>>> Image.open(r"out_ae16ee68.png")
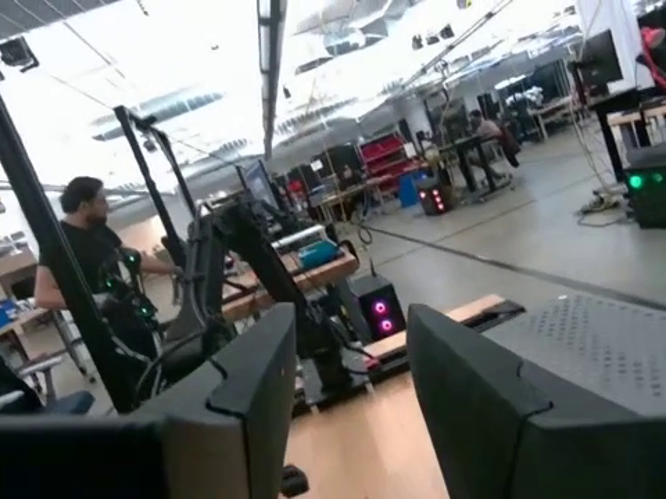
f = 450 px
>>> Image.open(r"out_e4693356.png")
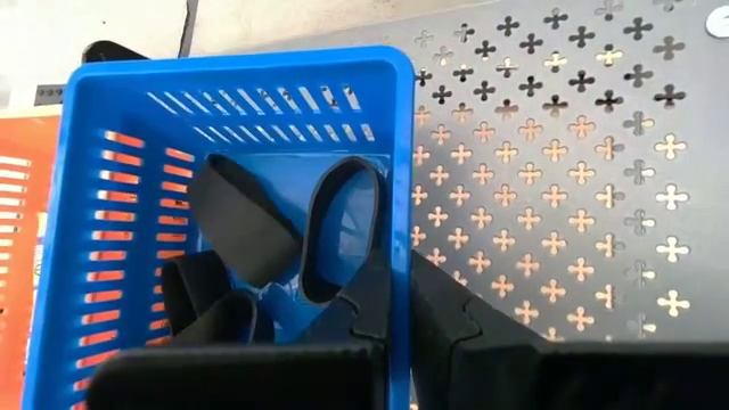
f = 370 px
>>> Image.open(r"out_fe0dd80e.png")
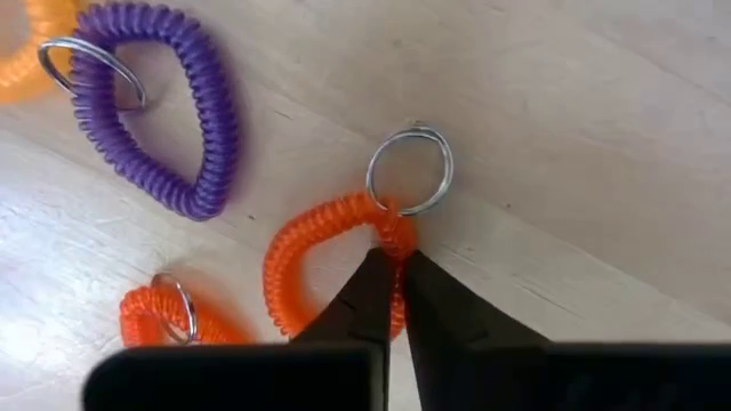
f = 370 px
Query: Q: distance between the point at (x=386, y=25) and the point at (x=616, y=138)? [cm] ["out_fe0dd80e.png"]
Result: 6 cm
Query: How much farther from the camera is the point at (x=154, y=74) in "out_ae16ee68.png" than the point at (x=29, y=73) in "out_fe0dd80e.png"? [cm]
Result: 418 cm
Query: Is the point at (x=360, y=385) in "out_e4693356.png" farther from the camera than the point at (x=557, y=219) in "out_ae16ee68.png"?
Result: no
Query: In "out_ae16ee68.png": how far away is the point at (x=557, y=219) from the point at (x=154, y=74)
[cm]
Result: 408 cm
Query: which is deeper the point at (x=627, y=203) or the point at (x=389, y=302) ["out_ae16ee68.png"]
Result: the point at (x=627, y=203)
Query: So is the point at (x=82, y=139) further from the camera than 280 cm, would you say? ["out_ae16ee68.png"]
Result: yes
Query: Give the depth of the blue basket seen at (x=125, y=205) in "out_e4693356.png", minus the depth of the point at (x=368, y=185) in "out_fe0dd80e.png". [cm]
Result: 4 cm
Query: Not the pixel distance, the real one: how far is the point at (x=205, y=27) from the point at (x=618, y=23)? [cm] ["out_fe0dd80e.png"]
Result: 9 cm
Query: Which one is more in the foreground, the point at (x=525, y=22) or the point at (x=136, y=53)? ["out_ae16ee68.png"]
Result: the point at (x=136, y=53)
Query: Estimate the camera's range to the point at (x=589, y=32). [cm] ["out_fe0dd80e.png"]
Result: 7 cm
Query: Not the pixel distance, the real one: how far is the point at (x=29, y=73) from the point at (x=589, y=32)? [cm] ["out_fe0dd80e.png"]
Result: 13 cm
